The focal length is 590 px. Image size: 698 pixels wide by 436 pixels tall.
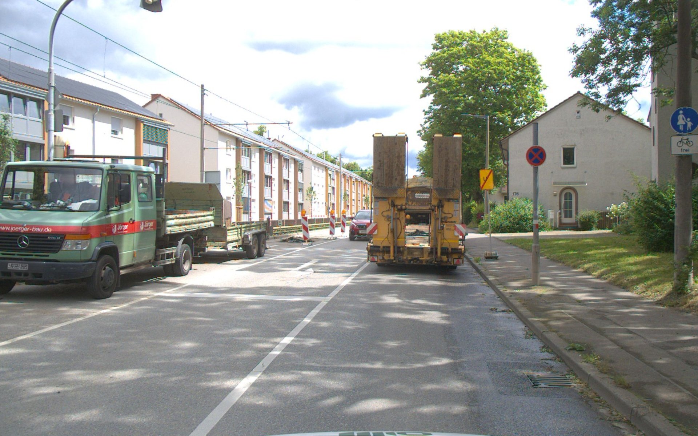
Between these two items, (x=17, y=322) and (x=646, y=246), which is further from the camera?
(x=646, y=246)

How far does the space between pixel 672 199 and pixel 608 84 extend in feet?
34.1

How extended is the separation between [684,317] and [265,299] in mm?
6598

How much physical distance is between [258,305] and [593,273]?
8.06 metres

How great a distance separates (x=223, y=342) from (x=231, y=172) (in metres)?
51.6

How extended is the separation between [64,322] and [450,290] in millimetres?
7278

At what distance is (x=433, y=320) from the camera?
871 cm

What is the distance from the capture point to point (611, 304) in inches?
364

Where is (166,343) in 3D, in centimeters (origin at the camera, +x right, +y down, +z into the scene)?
(-221, 144, 687)

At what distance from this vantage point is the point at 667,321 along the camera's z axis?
7.77 meters

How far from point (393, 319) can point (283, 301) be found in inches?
95.3

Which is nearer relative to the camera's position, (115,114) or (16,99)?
(16,99)

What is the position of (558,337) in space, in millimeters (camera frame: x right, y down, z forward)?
(2453, 1419, 7080)

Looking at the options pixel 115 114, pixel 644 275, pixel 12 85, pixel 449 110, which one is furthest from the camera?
pixel 449 110

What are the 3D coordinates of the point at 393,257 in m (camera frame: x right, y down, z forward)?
(0.98, 1.03, 14.89)

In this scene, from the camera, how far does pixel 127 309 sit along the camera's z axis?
30.1ft

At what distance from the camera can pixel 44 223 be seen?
9615mm

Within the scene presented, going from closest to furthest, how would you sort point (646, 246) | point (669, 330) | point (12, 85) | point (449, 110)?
point (669, 330) < point (646, 246) < point (12, 85) < point (449, 110)

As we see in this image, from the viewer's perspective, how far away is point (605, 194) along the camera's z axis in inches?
1527

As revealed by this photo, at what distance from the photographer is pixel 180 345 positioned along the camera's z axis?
22.4 feet

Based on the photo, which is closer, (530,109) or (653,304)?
(653,304)

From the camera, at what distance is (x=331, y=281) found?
13187mm

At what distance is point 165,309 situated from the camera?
9302mm
